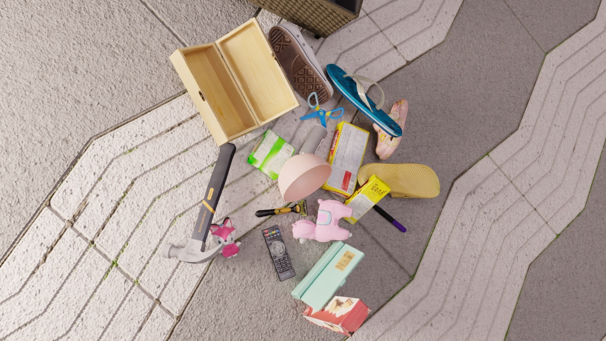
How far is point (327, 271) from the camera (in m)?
1.081
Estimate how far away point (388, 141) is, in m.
1.224
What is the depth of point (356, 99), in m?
1.167
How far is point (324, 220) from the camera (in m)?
1.111
